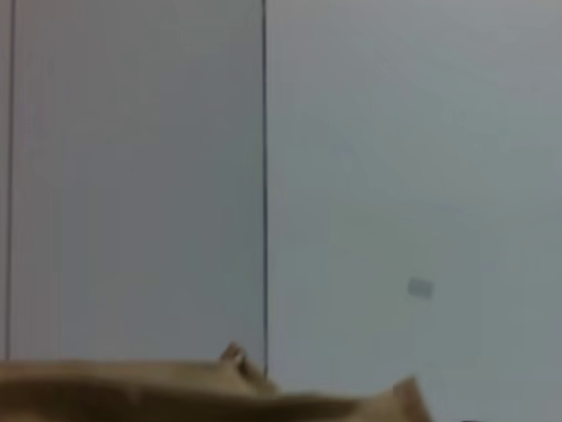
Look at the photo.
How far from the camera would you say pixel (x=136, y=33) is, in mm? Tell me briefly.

Pixel (x=136, y=33) appears at a camera distance of 809 millimetres.

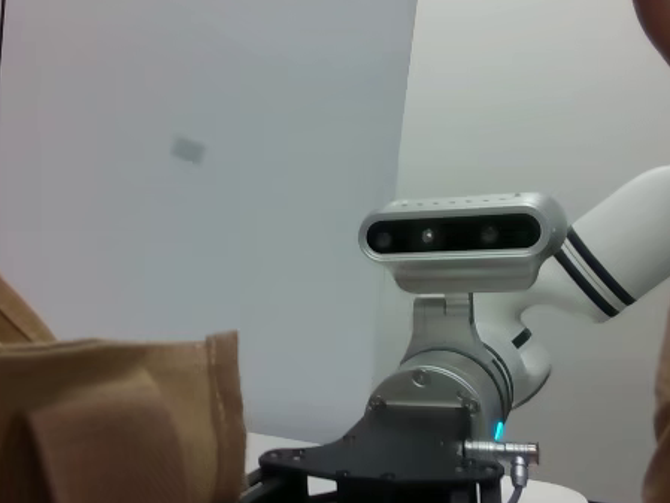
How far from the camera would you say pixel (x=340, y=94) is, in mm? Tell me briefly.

Pixel (x=340, y=94) appears at a camera distance of 871 millimetres.

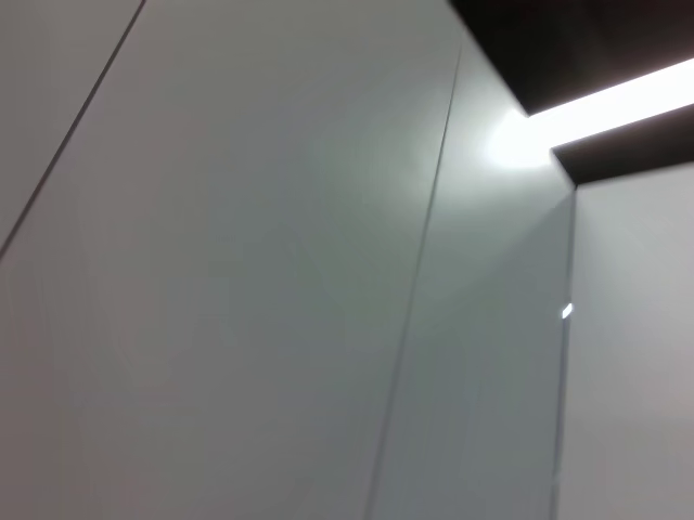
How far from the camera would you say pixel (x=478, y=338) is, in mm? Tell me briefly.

Pixel (x=478, y=338) appears at a camera distance of 819 millimetres.

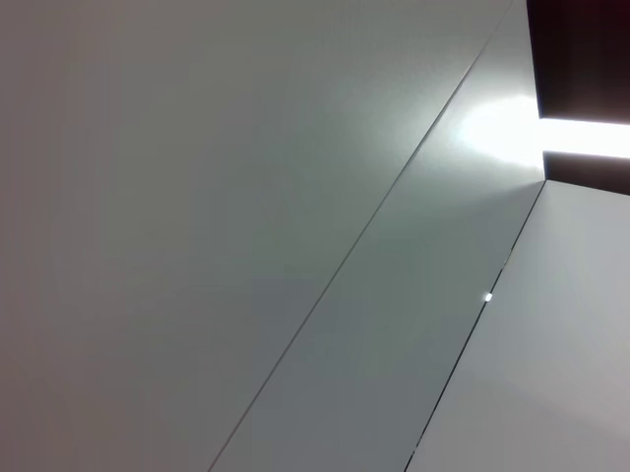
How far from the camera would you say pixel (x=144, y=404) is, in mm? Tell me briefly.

Pixel (x=144, y=404) appears at a camera distance of 466 millimetres.

